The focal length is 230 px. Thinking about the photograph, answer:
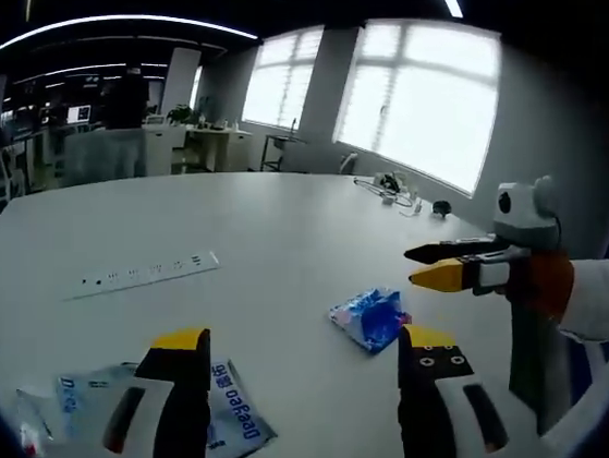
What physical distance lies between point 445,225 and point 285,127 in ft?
9.555

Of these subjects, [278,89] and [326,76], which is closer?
[326,76]

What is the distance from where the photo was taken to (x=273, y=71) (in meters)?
3.333

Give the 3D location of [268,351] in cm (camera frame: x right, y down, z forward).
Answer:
(-4.8, 16.2, 27.1)

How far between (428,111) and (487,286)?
2323mm

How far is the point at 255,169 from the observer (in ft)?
12.312

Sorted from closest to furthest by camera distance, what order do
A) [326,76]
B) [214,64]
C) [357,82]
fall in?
1. [357,82]
2. [326,76]
3. [214,64]

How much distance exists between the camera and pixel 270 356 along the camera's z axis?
266mm

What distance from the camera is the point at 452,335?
0.349 metres

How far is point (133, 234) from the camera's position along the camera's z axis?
15.98 inches

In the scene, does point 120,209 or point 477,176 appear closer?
point 120,209

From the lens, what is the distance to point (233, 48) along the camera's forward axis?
13.196 ft

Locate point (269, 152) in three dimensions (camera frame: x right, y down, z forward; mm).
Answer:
(-512, -1129, 3221)

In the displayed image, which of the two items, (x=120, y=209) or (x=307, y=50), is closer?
(x=120, y=209)

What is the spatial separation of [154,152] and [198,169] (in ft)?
4.544

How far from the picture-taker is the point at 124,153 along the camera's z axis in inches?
29.87

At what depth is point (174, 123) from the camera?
274.1 centimetres

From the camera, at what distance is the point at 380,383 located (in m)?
0.249

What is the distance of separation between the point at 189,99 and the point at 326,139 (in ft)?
13.307

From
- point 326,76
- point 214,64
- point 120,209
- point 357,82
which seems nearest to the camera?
point 120,209

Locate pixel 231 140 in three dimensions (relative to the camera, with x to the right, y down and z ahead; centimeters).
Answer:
(-104.2, -126.8, 299.4)

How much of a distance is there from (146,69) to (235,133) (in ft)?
11.873

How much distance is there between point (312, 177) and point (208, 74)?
6168 millimetres
